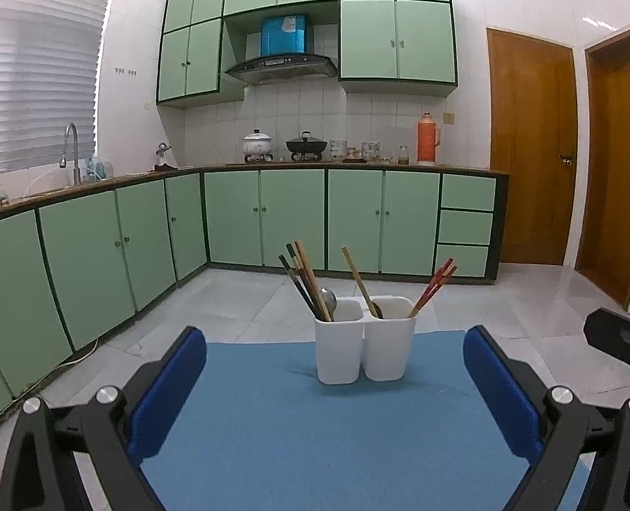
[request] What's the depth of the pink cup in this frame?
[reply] The camera can't see the pink cup from here.
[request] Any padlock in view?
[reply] No.
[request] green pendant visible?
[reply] No.
[request] Can you see the black wok?
[reply] Yes.
[request] Between the white two-compartment holder and the spot at (451, 43), which is nearer the lens?
[reply] Should be the white two-compartment holder.
